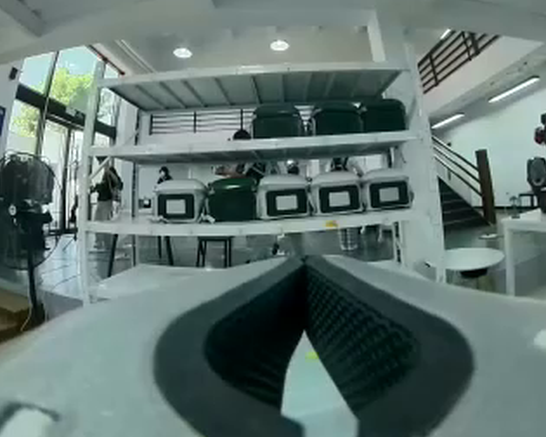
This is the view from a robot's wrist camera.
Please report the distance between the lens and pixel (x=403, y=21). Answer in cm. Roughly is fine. It's roughly 165 cm from the lens.
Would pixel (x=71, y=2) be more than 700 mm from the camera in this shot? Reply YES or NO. YES
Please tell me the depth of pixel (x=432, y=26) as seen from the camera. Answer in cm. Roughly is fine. Approximately 168 cm.
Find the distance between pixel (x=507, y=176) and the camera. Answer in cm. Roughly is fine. Estimated at 408 cm.
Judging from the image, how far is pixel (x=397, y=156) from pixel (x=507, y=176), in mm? Straight line: 4431 mm.
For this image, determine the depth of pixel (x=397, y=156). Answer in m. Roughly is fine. Approximately 1.73 m.
